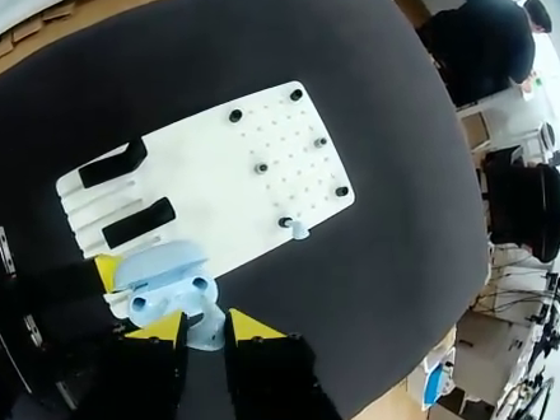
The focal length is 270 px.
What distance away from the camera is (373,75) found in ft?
1.179

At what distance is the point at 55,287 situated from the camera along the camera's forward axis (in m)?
0.103

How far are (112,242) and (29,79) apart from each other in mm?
234

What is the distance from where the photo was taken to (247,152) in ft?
0.893

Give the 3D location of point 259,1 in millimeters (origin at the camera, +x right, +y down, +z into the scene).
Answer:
(-9, -292, 297)

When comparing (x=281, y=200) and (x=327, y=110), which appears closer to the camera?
(x=281, y=200)

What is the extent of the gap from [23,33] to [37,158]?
128.5 centimetres

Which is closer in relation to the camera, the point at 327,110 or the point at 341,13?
the point at 327,110

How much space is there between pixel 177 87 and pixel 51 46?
0.608 feet

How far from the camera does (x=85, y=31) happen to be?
0.689ft

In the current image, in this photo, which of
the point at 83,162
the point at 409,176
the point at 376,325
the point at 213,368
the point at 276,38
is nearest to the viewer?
the point at 83,162

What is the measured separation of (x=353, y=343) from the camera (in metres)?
0.325

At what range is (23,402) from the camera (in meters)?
0.151

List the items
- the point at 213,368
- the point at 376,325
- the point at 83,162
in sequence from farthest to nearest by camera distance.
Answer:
the point at 376,325 → the point at 213,368 → the point at 83,162

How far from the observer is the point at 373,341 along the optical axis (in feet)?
1.117

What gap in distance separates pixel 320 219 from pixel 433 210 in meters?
0.230

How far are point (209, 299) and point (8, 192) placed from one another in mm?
258

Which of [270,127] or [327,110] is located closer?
[270,127]

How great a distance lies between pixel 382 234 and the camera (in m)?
0.344

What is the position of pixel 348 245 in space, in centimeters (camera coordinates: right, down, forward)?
(8.4, 4.1, 32.1)

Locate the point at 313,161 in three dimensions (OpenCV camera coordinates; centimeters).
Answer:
(3.9, -5.5, 30.1)

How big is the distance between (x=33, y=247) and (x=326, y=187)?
32.8 cm

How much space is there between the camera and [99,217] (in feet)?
0.701
